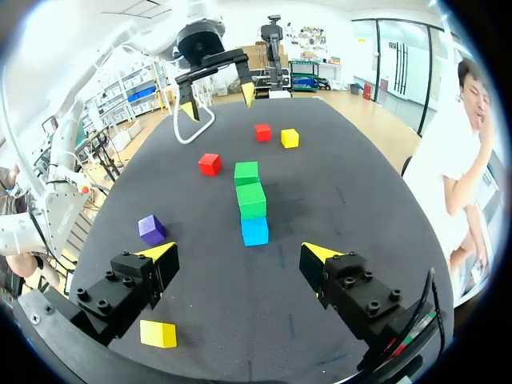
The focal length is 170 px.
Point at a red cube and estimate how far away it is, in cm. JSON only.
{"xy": [210, 163], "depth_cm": 29.4}
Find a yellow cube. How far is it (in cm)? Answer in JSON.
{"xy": [289, 135], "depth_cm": 33.4}
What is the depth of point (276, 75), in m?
2.121
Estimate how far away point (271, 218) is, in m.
0.232
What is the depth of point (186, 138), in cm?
44.6
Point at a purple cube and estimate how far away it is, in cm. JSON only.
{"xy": [152, 231], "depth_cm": 20.1}
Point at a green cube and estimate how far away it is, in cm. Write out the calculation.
Pixel: (251, 198)
Endpoints: (248, 184), (255, 217)
Apparent size = sqrt((255 - 248)^2 + (217 - 184)^2) = 34 px
Physical size: about 4.0 cm
Depth = focal length * physical size / apparent size = 170 * 4.0 / 34 = 20.0 cm
